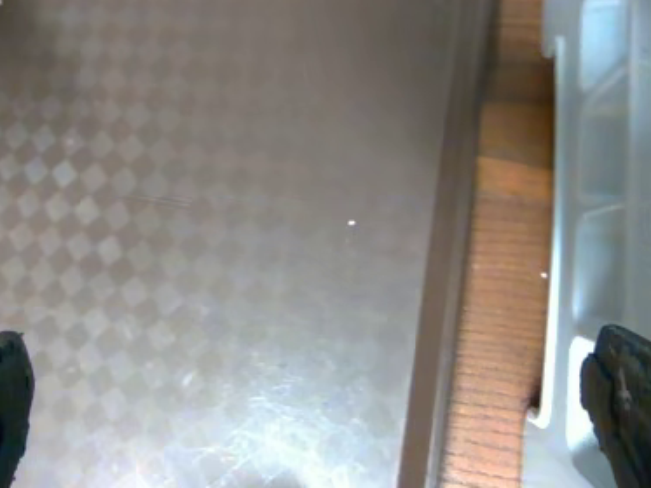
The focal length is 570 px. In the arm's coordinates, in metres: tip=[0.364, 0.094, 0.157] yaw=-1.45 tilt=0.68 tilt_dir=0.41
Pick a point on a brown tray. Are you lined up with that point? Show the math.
Brown tray: at (185, 166)
Going straight down, the gripper lands at: (380, 328)
Error right in the image ≈ -0.095 m
Error up in the image ≈ 0.077 m
Image right, in the arm's axes = (cos(yaw), sin(yaw)) = (cos(-1.45), sin(-1.45)) = (0.121, -0.993)
Image up, in the arm's axes = (-sin(yaw), cos(yaw)) = (0.993, 0.121)
Move = error right · image right + error up · image up = -0.095 · (0.121, -0.993) + 0.077 · (0.993, 0.121) = (0.065, 0.104) m
Goal = tip + move = (0.364, 0.094) + (0.065, 0.104) = (0.429, 0.198) m
Length of the move = √(0.065² + 0.104²) = 0.123 m
Lined up (within 0.02 m)? 0.123 ≥ 0.02, so no
